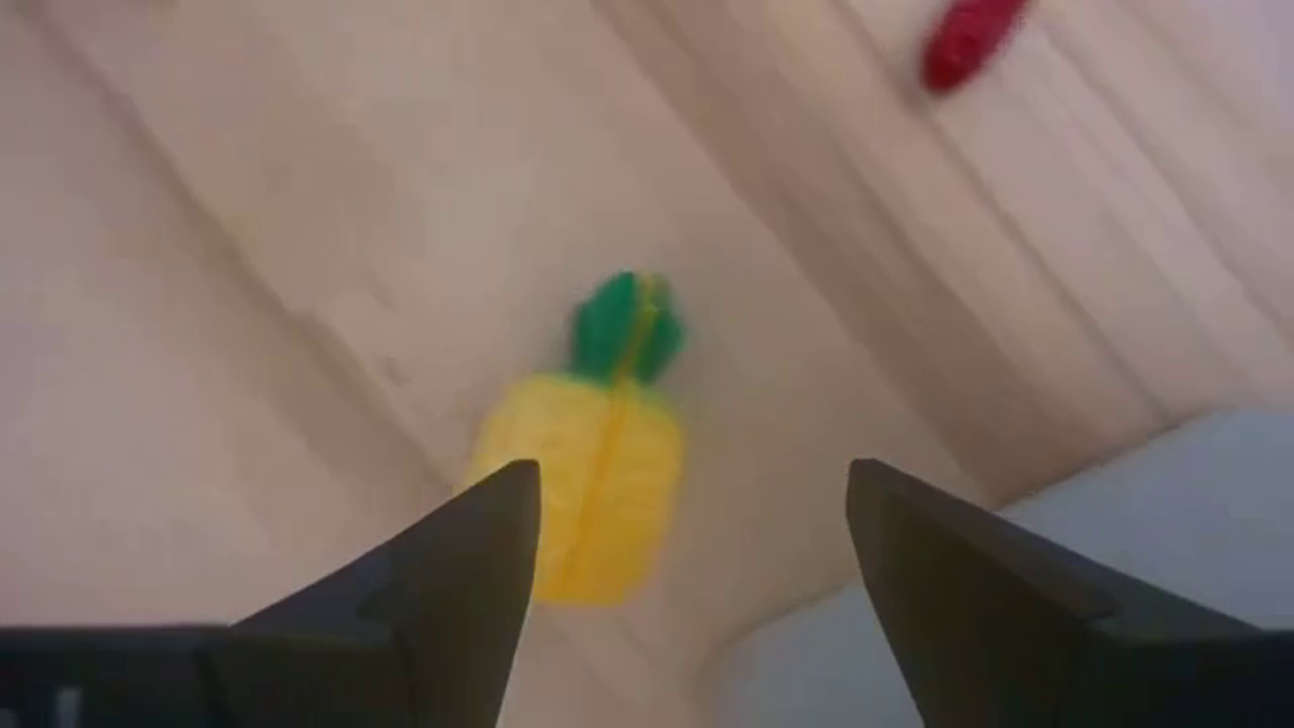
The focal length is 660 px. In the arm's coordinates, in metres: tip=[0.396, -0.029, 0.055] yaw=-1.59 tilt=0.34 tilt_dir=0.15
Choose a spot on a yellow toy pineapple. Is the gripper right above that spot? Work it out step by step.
Yellow toy pineapple: at (587, 476)
Where the gripper would land: (696, 430)
Gap right in the picture ≈ -0.024 m
Gap up in the picture ≈ -0.004 m
Picture right, in the arm's axes = (cos(yaw), sin(yaw)) = (cos(-1.59), sin(-1.59)) = (-0.019, -1.000)
Picture up, in the arm's axes = (-sin(yaw), cos(yaw)) = (1.000, -0.019)
Move = gap right × picture right + gap up × picture up = -0.024 × (-0.019, -1.000) + (-0.004) × (1.000, -0.019) = (-0.004, 0.024) m
Goal = tip + move = (0.396, -0.029) + (-0.004, 0.024) = (0.392, -0.005) m
Distance to move = √((-0.004)² + 0.024²) = 0.024 m
Lined up (within 0.02 m)? 0.024 ≥ 0.02, so no
